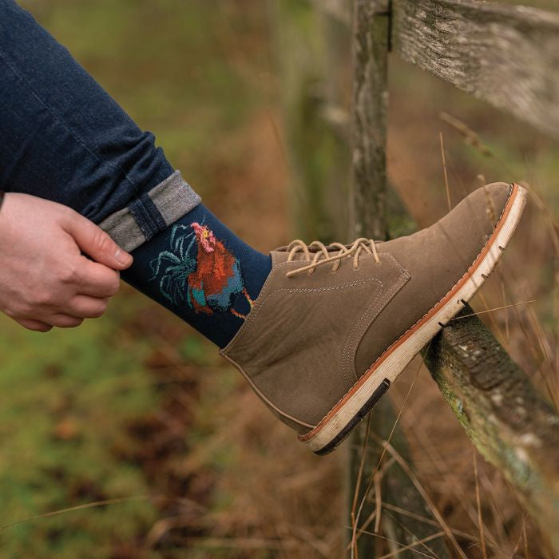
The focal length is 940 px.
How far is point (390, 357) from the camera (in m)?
0.81
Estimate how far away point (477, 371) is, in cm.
69.8
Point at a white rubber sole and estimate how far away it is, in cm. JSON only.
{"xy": [414, 338], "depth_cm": 79.8}
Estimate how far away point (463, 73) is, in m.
0.71
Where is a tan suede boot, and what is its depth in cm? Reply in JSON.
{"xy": [365, 312], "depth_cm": 82.0}
